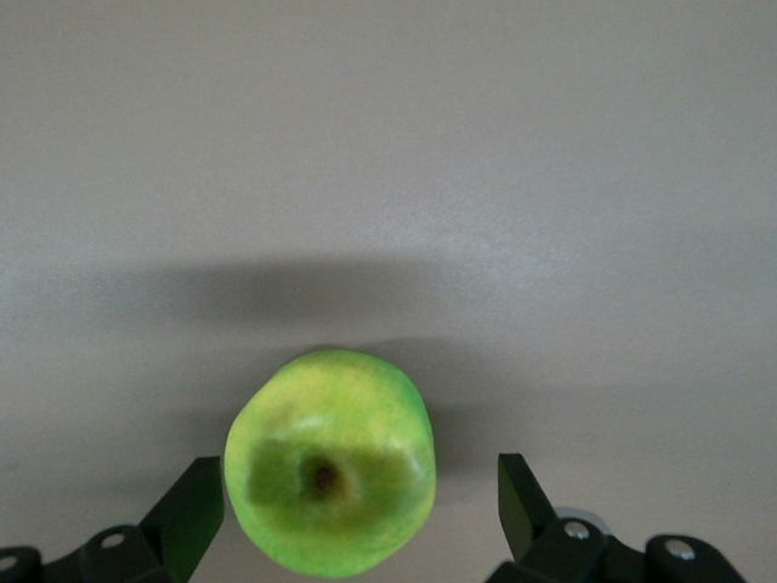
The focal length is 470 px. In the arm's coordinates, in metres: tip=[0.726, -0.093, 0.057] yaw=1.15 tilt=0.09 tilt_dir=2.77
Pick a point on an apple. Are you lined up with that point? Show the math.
Apple: pixel (330, 425)
Spot straight below the gripper: (360, 464)
Gap right in the picture ≈ -0.011 m
Gap up in the picture ≈ 0.014 m
Picture right, in the arm's axes = (cos(yaw), sin(yaw)) = (cos(1.15), sin(1.15)) = (0.408, 0.913)
Picture up, in the arm's axes = (-sin(yaw), cos(yaw)) = (-0.913, 0.408)
Move = gap right · picture right + gap up · picture up = -0.011 · (0.408, 0.913) + 0.014 · (-0.913, 0.408) = (-0.017, -0.004) m
Target = tip + move = (0.726, -0.093) + (-0.017, -0.004) = (0.709, -0.097) m
Length of the move = √((-0.017)² + (-0.004)²) = 0.017 m
Lined up (within 0.02 m)? 0.017 < 0.02, so yes
